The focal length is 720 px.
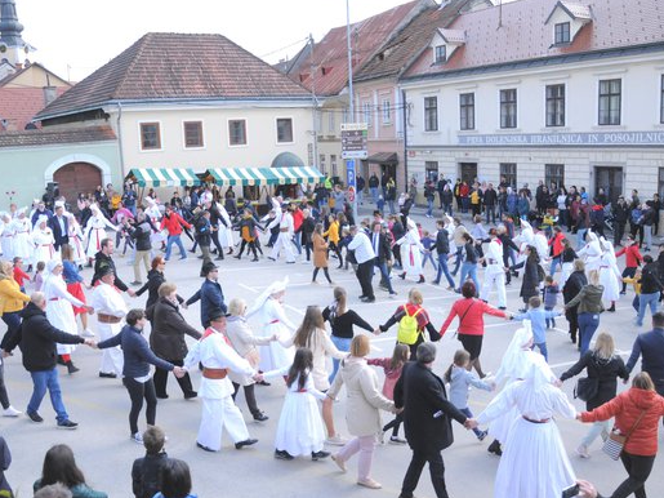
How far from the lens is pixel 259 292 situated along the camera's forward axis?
17366mm

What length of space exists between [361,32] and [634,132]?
956 inches

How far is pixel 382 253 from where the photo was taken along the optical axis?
16.9m

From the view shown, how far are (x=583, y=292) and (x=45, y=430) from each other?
26.6ft

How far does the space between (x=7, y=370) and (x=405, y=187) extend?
28281 millimetres

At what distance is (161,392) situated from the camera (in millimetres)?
10151

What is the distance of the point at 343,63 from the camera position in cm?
4413

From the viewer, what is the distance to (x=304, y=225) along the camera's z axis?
20188 mm

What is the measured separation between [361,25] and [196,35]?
12.7 m

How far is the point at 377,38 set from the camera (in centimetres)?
4288

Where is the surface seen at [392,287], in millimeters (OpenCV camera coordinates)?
(1511, 948, 17857)

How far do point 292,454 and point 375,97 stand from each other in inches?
1321

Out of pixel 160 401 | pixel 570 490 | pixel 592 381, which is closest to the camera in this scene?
pixel 570 490

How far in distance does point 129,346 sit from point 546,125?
2440 cm

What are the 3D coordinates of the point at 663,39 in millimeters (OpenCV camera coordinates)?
(11293, -7141, 24363)

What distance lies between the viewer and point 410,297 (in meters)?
9.78

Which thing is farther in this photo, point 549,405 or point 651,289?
point 651,289

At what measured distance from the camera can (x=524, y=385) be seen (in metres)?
6.73

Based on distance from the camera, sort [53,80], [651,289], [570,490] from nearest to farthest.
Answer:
[570,490] < [651,289] < [53,80]

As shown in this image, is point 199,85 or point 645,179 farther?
point 199,85

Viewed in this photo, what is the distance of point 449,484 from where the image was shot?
7.64m

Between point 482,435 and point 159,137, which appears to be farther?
point 159,137

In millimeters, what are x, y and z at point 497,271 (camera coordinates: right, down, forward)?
(3455, 472, 14984)
